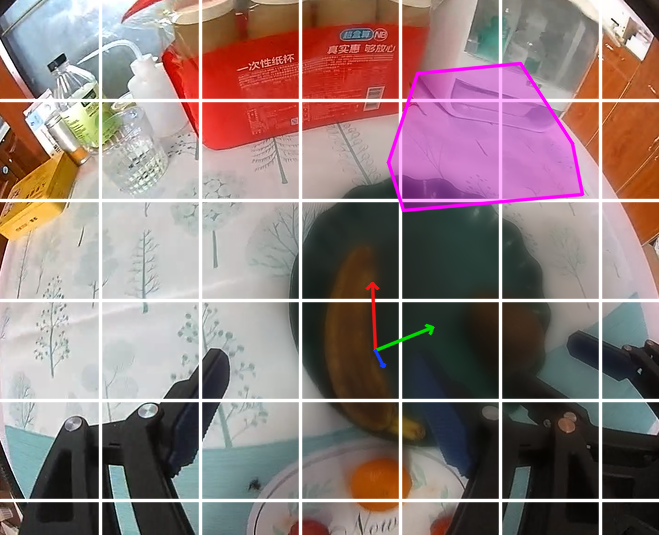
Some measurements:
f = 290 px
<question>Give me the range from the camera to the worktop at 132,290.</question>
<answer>~24.1 centimeters</answer>
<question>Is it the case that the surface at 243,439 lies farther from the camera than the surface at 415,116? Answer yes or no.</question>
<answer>No</answer>
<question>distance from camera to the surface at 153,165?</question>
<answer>~29.0 centimeters</answer>
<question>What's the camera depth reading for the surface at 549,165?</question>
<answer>~32.8 centimeters</answer>
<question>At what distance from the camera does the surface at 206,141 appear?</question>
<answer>~30.1 centimeters</answer>
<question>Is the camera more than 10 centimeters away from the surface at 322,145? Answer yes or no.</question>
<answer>Yes</answer>
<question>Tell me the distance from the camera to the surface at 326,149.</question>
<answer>~31.4 centimeters</answer>
